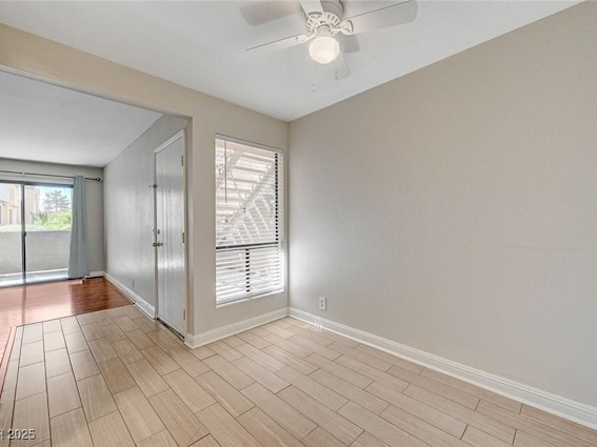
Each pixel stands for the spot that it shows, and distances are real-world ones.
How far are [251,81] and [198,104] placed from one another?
625mm

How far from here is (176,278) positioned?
3.03m

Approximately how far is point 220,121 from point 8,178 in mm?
5717

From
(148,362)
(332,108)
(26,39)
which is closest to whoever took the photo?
(26,39)

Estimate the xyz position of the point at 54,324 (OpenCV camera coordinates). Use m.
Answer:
(-2.97, 1.24, 3.44)

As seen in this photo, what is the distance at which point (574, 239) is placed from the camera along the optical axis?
1.55 meters

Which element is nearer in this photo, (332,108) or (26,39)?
(26,39)

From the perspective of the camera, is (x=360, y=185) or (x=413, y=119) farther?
(x=360, y=185)

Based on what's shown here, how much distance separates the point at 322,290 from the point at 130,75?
9.02ft

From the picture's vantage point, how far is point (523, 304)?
68.2 inches

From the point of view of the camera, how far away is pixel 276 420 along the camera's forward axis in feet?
5.56

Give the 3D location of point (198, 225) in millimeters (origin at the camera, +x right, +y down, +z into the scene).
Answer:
(-993, 22, 2743)

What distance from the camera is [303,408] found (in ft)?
5.86

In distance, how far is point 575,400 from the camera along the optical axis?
61.1 inches

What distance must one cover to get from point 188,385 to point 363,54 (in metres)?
2.88

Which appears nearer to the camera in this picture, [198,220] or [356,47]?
[356,47]

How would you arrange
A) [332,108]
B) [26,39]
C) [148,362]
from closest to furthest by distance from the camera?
[26,39]
[148,362]
[332,108]

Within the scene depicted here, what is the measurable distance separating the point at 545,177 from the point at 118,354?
3753 millimetres

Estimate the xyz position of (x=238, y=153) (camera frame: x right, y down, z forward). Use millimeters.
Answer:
(-671, -804, 3087)

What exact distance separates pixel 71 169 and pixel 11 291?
270 centimetres

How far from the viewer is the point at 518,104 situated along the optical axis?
174 cm

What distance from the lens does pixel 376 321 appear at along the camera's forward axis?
2565 mm

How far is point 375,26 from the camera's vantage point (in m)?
1.46
